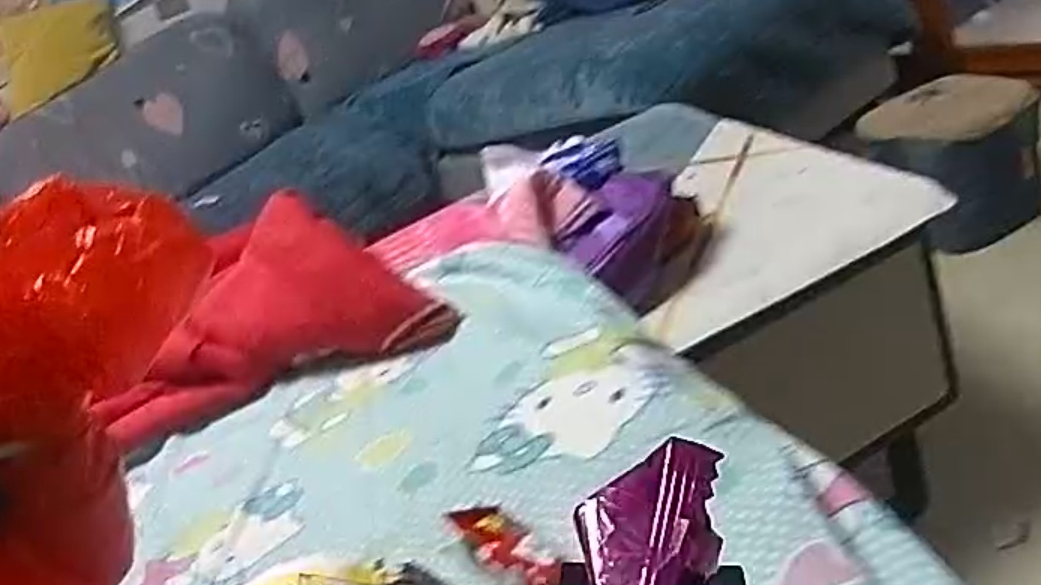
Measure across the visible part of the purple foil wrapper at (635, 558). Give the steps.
Real size ≈ 1.8 cm
Endpoints: (585, 558), (719, 558)
Size in pixels = 719 - 585 = 134 px
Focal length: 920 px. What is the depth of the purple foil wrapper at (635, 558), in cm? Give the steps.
Distance from the camera = focal length * real size / size in pixels = 920 * 1.8 / 134 = 12.4 cm
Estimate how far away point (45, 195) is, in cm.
15.9
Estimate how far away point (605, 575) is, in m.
0.121
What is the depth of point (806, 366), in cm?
89.1
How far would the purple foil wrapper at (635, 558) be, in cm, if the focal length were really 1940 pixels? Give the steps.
Distance from the camera = focal length * real size / size in pixels = 1940 * 1.8 / 134 = 26.1 cm
